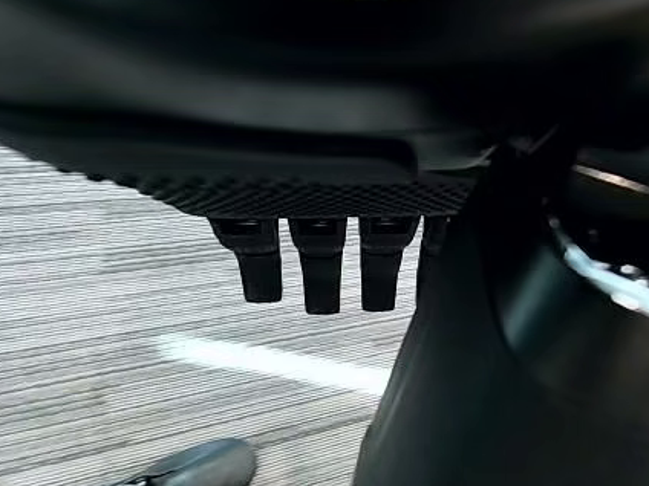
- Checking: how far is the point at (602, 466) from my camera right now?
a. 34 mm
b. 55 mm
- b. 55 mm
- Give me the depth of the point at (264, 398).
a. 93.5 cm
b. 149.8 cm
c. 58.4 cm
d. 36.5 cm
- c. 58.4 cm
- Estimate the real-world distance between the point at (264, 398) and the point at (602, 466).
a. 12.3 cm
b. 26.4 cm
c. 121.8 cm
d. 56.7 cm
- d. 56.7 cm
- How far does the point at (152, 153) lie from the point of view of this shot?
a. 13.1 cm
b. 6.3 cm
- b. 6.3 cm
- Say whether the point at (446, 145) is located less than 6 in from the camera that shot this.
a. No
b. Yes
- b. Yes
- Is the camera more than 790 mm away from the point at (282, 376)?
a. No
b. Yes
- a. No
